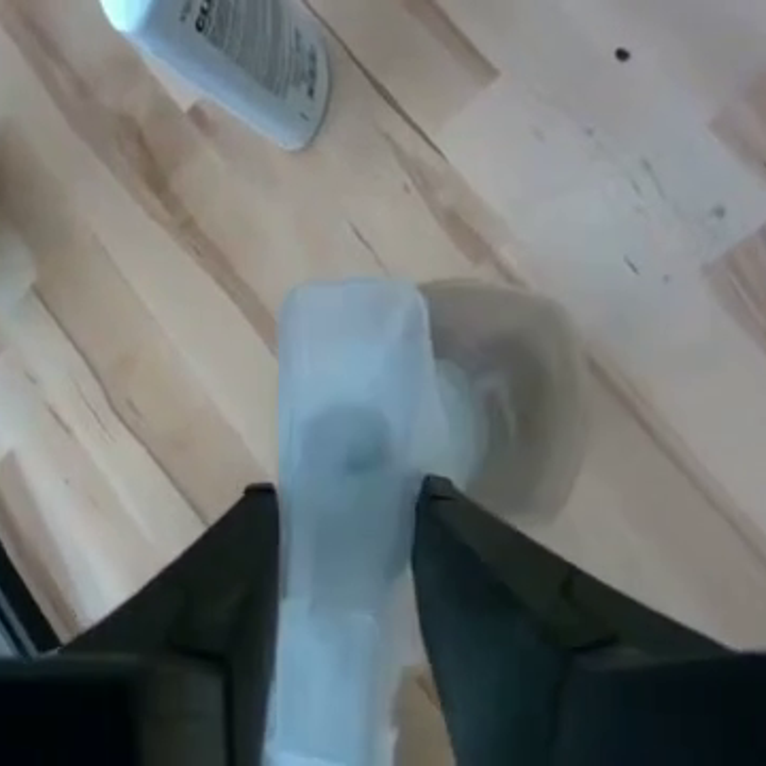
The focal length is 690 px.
(1) What's the remaining forward stroke to the white bottle? Use inches. Number only.
Solution: 8
(2) how much to nudge the hand left or right for the white bottle
Use inches. Number only. Positive means right.
Solution: -1
(3) Vertically, in the gripper's view, how far is the white bottle from the jaws' center line? Use inches. Number only. Use signs: + is down.
Solution: -4
